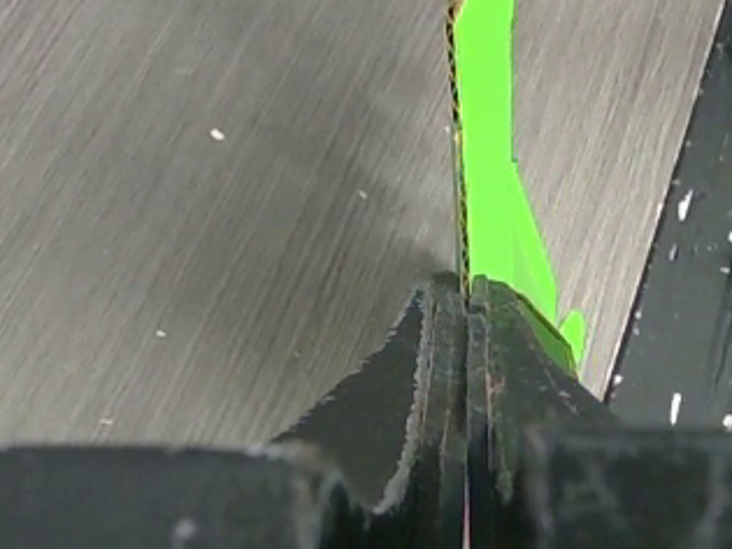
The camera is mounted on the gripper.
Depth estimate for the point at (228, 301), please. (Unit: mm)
About 355 millimetres
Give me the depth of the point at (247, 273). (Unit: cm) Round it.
About 36 centimetres
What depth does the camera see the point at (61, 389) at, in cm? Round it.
About 33 centimetres
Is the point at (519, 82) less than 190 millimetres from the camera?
No
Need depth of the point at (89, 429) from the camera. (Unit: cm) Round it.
About 33 centimetres
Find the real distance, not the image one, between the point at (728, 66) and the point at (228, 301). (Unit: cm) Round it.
About 27 centimetres
